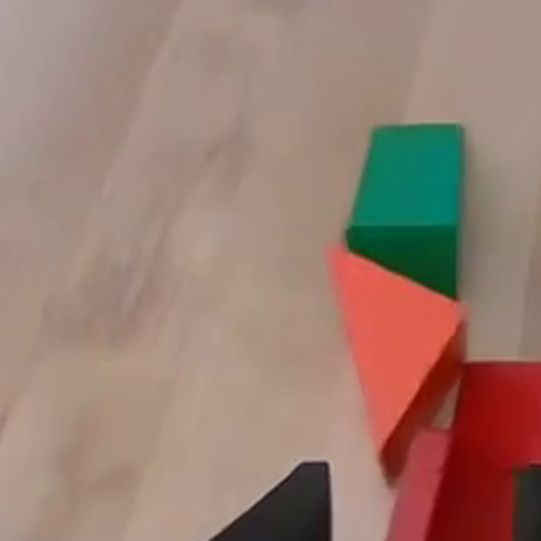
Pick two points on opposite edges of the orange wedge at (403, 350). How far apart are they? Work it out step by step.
Actual span ~ 2.7 cm
Edge pixels: (355, 363), (464, 335)
Apparent span = sqrt((464 - 355)**2 + (363 - 335)**2) = 113 px
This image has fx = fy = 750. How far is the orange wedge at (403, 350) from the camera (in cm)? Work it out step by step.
Distance from the camera = focal length * actual span / apparent span = 750 * 2.7 / 113 = 17.9 cm
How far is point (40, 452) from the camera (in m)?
0.209
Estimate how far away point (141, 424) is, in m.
0.209
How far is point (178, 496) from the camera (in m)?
0.198
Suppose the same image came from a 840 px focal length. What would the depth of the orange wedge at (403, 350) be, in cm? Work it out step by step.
Distance from the camera = focal length * actual span / apparent span = 840 * 2.7 / 113 = 20.1 cm
